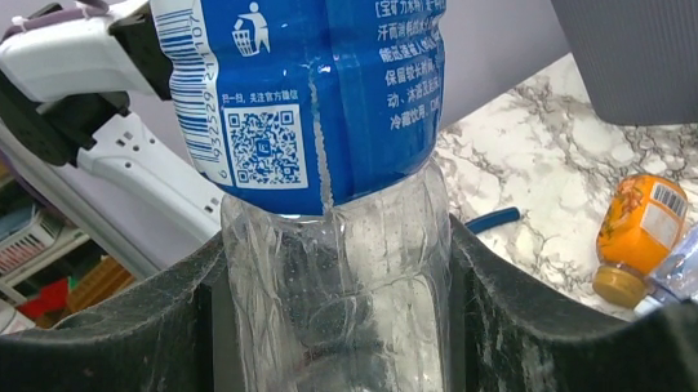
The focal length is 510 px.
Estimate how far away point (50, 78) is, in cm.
40.6
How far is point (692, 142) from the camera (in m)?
0.555
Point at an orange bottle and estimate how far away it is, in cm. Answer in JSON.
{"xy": [643, 226], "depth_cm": 43.8}
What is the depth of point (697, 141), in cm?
55.3
